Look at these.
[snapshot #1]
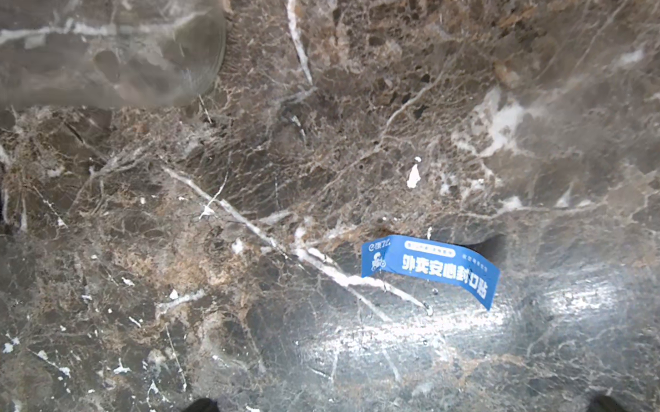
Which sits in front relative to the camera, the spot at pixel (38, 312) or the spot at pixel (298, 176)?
the spot at pixel (298, 176)
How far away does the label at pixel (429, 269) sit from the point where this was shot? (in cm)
approx. 18.5 cm
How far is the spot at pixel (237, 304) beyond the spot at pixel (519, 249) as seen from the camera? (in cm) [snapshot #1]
approx. 7.8 cm
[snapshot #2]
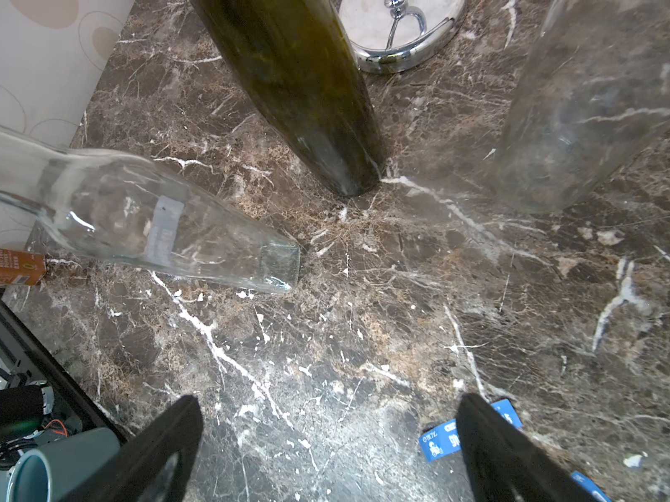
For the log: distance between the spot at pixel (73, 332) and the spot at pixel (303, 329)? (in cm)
approx. 38.9 cm
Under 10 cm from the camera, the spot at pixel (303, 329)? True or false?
false
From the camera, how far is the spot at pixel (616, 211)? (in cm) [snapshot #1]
approx. 14.3 cm
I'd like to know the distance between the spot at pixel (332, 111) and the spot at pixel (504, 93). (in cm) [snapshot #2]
approx. 19.3 cm
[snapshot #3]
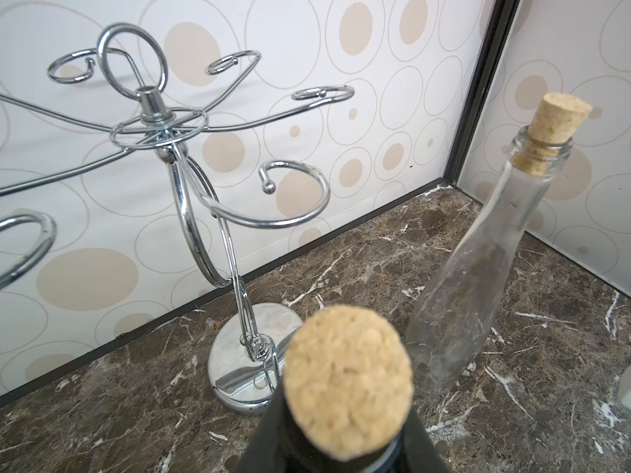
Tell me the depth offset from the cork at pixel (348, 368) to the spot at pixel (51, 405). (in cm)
approx. 32.6 cm
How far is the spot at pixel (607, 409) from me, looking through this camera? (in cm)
approx. 30.7 cm
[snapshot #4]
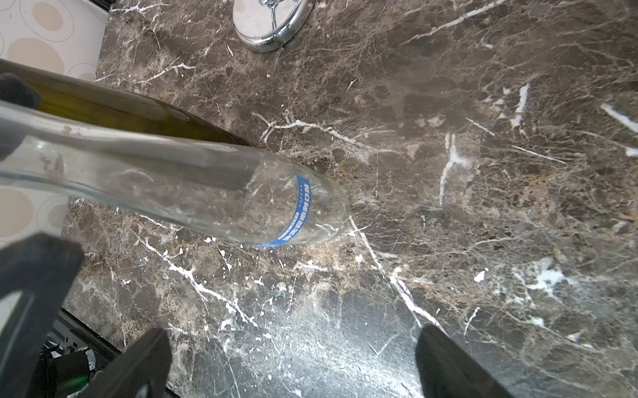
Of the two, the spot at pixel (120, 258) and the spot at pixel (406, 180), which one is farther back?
the spot at pixel (120, 258)
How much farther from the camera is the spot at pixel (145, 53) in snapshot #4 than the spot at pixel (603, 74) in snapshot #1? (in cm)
42.5 cm
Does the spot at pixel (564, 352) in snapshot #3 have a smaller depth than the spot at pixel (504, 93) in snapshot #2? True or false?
false
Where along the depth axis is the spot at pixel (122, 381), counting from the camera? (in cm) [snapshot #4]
approx. 6.9 cm
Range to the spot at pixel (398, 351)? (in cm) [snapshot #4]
approx. 29.9 cm
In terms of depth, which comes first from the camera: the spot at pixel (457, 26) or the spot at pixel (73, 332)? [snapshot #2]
the spot at pixel (457, 26)
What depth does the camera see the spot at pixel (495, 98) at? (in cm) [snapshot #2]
approx. 27.4 cm
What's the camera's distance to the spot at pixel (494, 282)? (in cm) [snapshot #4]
approx. 27.2 cm
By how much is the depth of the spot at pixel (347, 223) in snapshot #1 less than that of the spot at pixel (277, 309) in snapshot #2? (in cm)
11.1 cm
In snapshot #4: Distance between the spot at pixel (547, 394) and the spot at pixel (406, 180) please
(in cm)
approx. 19.4 cm
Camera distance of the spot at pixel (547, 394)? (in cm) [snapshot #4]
approx. 25.1 cm
